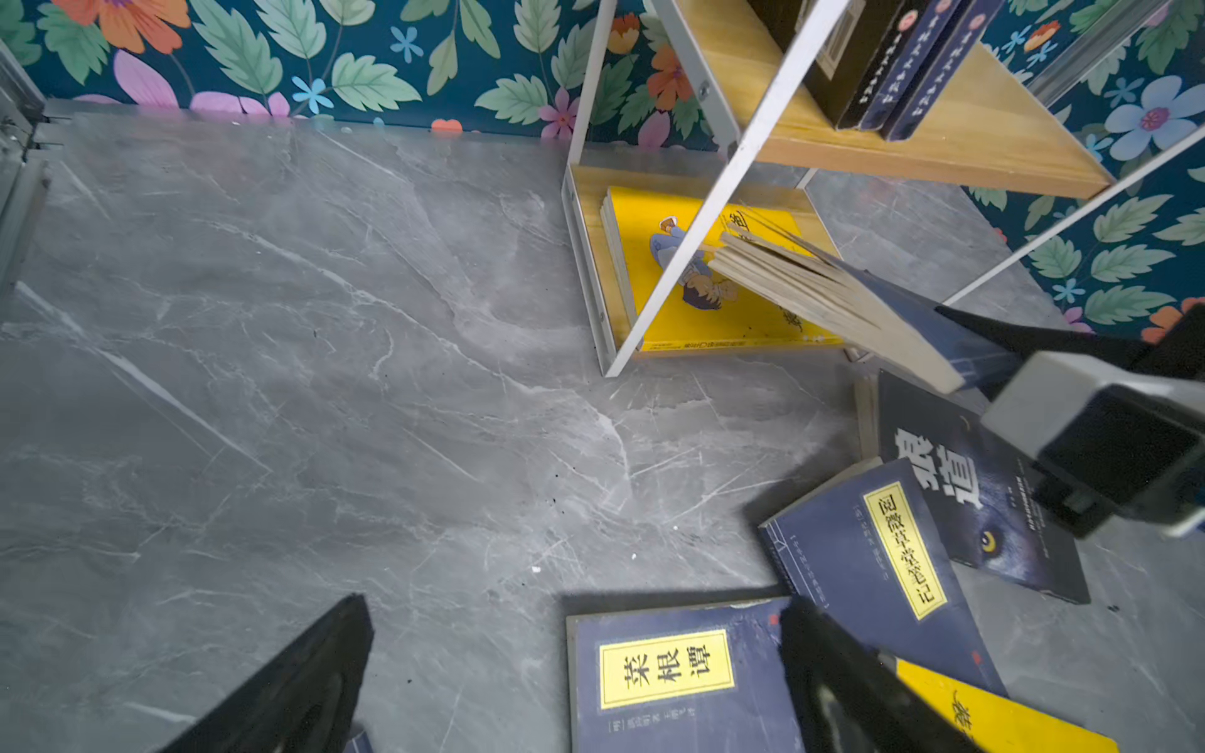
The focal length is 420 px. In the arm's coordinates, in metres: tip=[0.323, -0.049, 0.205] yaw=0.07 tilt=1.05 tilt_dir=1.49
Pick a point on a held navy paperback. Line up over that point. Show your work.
Held navy paperback: at (836, 299)
Where the gripper would land: (505, 644)
Error right in the image: about 0.129 m
Error up in the image: about 0.128 m
Image right, in the arm's axes = (cos(yaw), sin(yaw)) = (cos(0.07), sin(0.07)) = (0.998, 0.070)
Image up, in the arm's axes = (-sin(yaw), cos(yaw)) = (-0.070, 0.998)
Move = error right * image right + error up * image up = 0.129 * (0.998, 0.070) + 0.128 * (-0.070, 0.998) = (0.120, 0.137) m
New position = tip + move = (0.323, -0.049) + (0.120, 0.137) = (0.443, 0.088) m
Length of the move = sqrt(0.120^2 + 0.137^2) = 0.182 m
Lined up already (within 0.02 m)? 0.182 >= 0.02, so no
